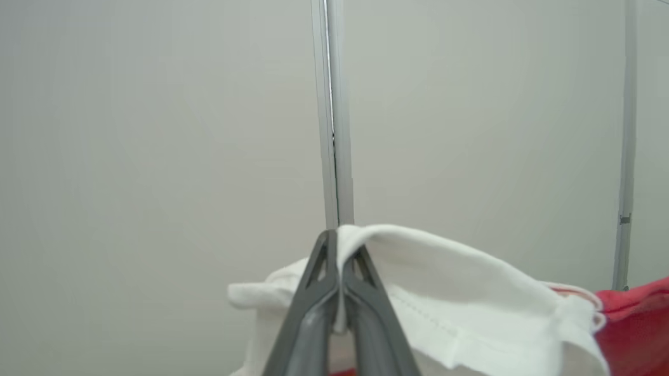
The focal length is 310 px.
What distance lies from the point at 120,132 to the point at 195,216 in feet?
0.70

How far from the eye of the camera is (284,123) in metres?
0.72

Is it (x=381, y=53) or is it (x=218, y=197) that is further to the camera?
(x=381, y=53)

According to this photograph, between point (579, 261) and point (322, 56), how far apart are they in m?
1.04

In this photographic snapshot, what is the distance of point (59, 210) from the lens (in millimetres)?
595

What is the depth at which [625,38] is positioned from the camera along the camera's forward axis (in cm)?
100.2

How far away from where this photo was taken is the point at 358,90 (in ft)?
2.50

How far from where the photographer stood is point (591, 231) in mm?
994

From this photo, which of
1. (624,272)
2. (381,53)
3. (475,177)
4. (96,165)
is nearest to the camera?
(96,165)

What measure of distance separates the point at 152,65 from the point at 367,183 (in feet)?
1.69

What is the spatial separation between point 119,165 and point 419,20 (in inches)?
29.73

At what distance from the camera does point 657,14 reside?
1044 mm

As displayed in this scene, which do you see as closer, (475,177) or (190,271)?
(190,271)

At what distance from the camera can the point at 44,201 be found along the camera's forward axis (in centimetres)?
58.7

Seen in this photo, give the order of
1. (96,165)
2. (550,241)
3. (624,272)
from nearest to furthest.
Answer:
(96,165) → (550,241) → (624,272)

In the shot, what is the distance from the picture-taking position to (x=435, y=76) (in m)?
0.81

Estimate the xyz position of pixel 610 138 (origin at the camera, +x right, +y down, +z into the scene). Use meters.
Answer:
(0.920, -0.168, 0.999)

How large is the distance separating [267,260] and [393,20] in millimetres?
649

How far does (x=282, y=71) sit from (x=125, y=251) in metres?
0.50

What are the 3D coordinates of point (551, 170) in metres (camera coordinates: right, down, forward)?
(0.667, -0.054, 0.933)

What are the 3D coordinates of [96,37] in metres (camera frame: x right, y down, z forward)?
(-0.455, -0.288, 0.616)

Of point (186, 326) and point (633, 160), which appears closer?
point (186, 326)

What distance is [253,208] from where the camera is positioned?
0.70m
